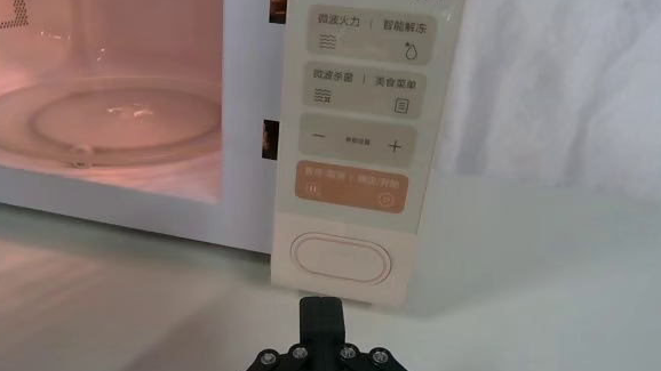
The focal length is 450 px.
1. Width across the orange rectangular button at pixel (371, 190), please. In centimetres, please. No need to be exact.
2cm.
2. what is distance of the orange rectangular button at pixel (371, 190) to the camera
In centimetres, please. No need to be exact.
24cm.
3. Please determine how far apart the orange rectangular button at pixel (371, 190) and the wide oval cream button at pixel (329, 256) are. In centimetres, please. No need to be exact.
5cm.
